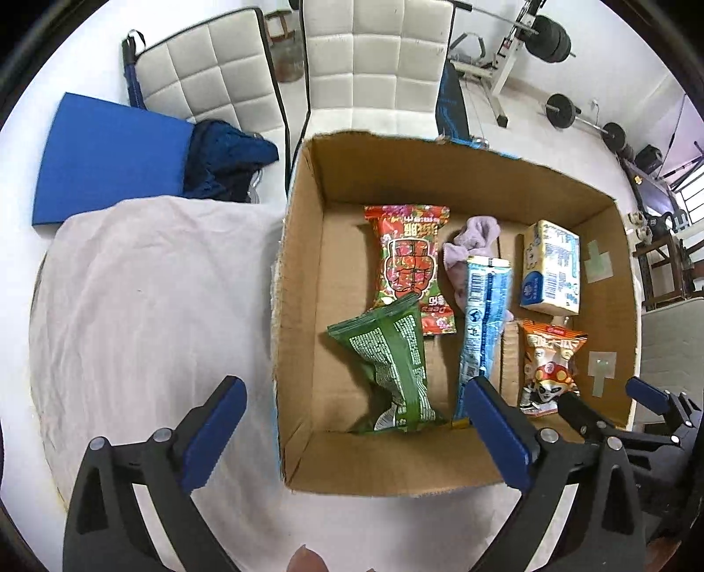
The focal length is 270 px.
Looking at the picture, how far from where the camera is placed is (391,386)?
0.206 metres

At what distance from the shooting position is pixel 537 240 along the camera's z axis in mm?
241

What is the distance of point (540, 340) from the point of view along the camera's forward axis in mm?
236

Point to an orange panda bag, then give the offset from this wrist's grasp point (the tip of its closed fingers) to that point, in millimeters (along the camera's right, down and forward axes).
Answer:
(549, 365), offset (203, 36, 92)

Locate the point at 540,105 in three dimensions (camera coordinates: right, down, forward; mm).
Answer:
(1455, -1524, 1328)

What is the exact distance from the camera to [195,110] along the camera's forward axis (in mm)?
537

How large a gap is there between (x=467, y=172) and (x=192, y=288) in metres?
0.312

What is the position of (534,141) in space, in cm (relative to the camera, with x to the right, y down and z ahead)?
(114.8, -100.8, 123.0)

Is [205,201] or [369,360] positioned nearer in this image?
[369,360]

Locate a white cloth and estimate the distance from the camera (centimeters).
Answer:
[145,308], 25.8 centimeters

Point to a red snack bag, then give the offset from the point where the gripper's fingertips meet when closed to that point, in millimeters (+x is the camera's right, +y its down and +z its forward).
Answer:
(408, 260), offset (49, -69, 112)

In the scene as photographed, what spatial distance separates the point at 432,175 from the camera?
22.5 centimetres

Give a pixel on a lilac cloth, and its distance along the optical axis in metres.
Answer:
[471,237], 0.236 metres

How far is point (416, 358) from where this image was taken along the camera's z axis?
21.1cm

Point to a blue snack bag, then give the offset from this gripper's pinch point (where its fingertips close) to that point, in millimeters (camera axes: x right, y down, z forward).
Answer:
(484, 317), offset (116, -17, 94)

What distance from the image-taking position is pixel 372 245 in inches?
10.77

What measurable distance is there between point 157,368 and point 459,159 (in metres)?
0.385

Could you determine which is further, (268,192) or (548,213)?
(268,192)

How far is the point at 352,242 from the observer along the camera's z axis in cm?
27.3

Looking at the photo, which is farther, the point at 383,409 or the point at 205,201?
the point at 205,201

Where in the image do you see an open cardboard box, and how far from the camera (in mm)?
[299,308], 202 mm

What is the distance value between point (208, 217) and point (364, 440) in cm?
30.0

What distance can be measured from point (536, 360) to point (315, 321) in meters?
0.234
